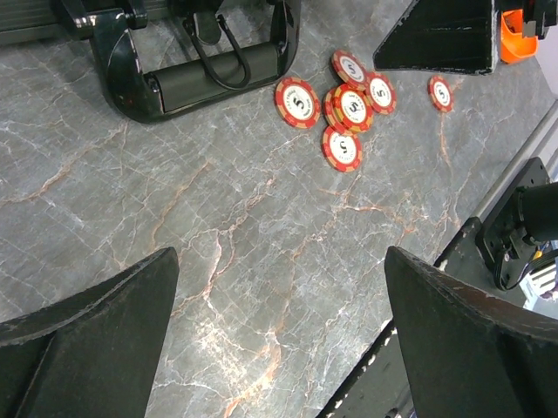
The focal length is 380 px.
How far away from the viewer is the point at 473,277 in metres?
0.360

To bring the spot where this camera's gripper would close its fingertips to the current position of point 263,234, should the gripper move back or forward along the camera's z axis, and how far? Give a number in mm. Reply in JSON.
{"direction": "forward", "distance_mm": 95}

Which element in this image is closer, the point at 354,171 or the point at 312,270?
the point at 312,270

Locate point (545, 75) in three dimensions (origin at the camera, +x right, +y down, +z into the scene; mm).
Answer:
(425, -213, 588)

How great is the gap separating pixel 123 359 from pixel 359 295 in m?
0.207

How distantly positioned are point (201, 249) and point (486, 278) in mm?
297

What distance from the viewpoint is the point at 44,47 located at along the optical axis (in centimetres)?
19.5

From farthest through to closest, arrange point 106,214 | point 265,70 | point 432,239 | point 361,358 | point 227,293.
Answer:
1. point 432,239
2. point 361,358
3. point 265,70
4. point 227,293
5. point 106,214

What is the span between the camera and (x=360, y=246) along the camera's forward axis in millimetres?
289

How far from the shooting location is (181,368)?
0.202 m

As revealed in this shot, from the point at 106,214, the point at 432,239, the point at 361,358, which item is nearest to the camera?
the point at 106,214

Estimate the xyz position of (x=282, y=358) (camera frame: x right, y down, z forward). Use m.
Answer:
(0.002, 0.093, 0.235)

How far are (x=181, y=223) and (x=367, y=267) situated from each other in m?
0.147

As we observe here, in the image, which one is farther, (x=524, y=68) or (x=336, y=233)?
(x=524, y=68)

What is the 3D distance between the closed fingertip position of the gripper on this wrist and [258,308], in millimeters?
94

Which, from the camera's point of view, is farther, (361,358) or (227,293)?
(361,358)

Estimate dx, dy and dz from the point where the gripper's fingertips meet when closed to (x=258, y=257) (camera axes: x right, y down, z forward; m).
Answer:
(-0.014, 0.011, 0.090)

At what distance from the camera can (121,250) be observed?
19.7 cm

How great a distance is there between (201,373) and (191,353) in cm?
1.2

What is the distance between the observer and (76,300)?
0.093 m

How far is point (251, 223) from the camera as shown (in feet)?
0.791

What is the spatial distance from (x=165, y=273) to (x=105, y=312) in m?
0.044

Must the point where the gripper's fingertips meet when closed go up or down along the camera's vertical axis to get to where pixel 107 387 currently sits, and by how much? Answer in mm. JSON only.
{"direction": "down", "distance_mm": 24}

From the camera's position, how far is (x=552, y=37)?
0.552m

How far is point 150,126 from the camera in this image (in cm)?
21.7

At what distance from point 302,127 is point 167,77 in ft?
0.350

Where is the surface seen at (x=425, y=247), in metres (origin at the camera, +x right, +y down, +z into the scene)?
(0.129, 0.034, 0.330)
